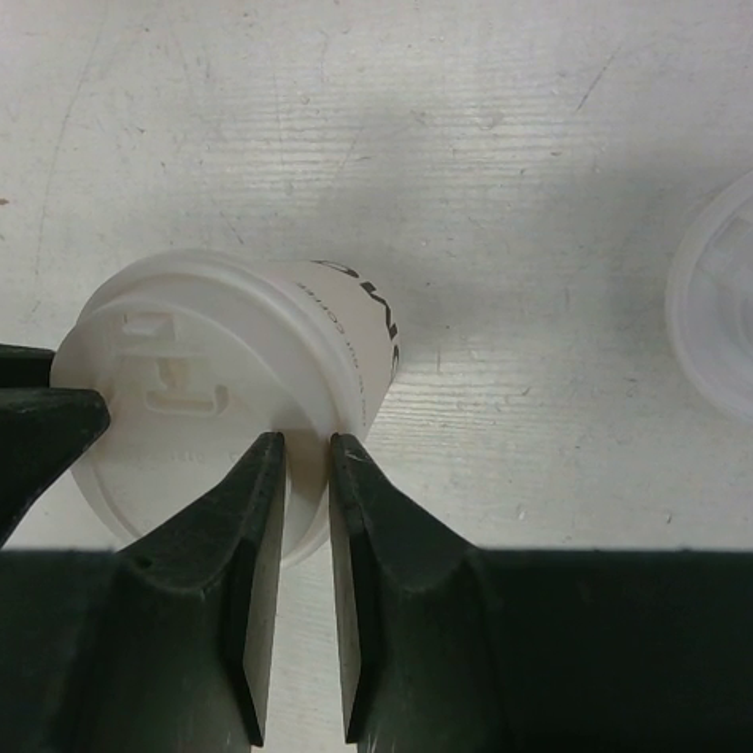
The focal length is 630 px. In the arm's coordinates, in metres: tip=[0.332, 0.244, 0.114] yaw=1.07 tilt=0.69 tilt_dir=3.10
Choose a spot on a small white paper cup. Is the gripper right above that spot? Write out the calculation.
Small white paper cup: at (345, 332)
Where the gripper would land: (305, 448)
Offset right in the image ≈ 0.002 m
Offset up in the image ≈ 0.023 m
Image right, in the arm's axes = (cos(yaw), sin(yaw)) = (cos(1.07), sin(1.07)) = (0.480, 0.877)
Image up, in the arm's axes = (-sin(yaw), cos(yaw)) = (-0.877, 0.480)
Move = offset right × image right + offset up × image up = 0.002 × (0.480, 0.877) + 0.023 × (-0.877, 0.480) = (-0.019, 0.013) m
Goal = tip + move = (0.332, 0.244) + (-0.019, 0.013) = (0.313, 0.257) m
Distance to move = √((-0.019)² + 0.013²) = 0.023 m
Lined up (within 0.02 m)? 0.023 ≥ 0.02, so no
